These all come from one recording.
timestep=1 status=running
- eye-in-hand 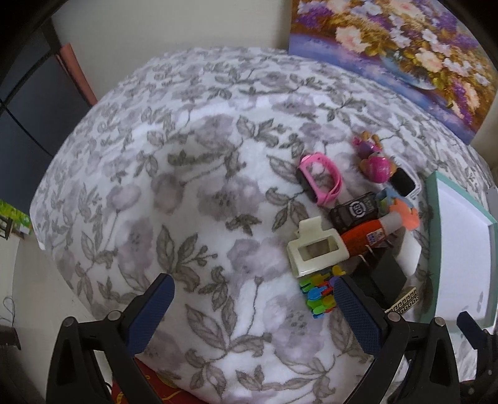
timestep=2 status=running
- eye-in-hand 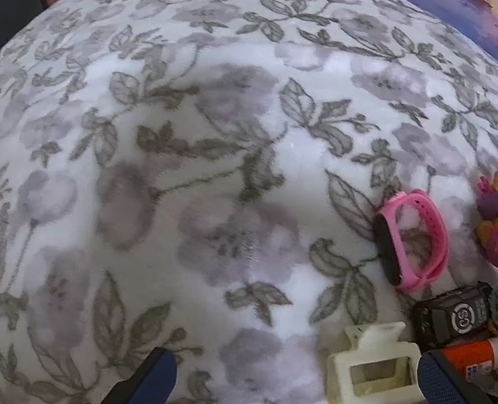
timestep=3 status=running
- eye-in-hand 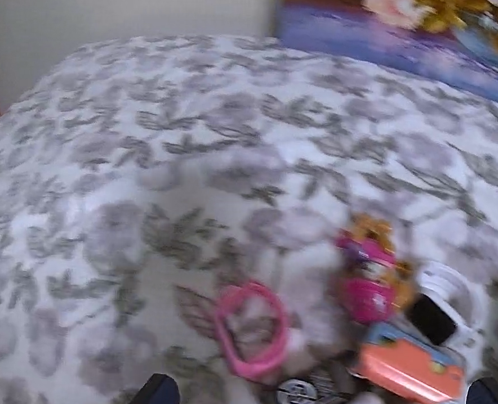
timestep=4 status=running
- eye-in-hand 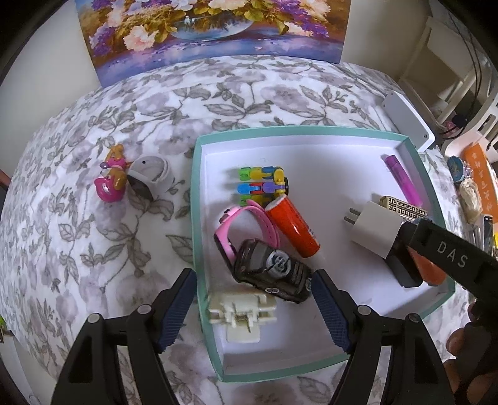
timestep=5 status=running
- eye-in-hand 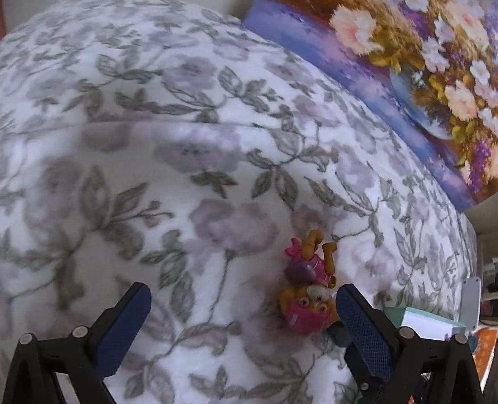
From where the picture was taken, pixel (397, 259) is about 9 in away.
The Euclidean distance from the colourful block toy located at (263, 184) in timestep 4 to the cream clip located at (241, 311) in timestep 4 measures 4 in.
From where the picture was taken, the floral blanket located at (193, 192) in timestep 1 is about 9 in away.
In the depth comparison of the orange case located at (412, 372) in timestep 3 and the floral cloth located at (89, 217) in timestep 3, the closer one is the orange case.
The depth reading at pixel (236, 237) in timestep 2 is 7 in.
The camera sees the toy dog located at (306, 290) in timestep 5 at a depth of 6 in.
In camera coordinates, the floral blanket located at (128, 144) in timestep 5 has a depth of 6 in.
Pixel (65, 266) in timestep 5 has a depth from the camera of 5 in.
